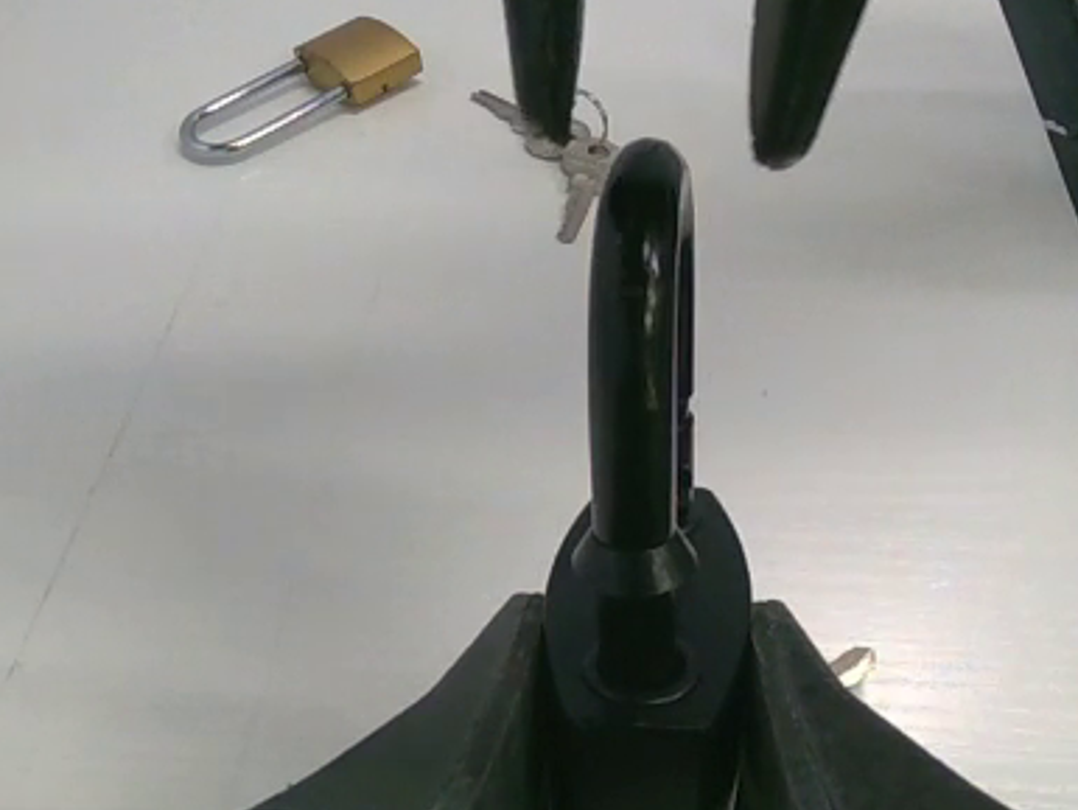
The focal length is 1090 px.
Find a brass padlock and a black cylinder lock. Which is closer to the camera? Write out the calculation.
Brass padlock: at (365, 60), depth ≈ 32.5 cm
Black cylinder lock: at (645, 629), depth ≈ 11.6 cm
Depths: 11.6 < 32.5
Answer: black cylinder lock
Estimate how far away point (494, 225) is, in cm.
29.5
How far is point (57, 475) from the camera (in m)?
0.233
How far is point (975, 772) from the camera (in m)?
0.200
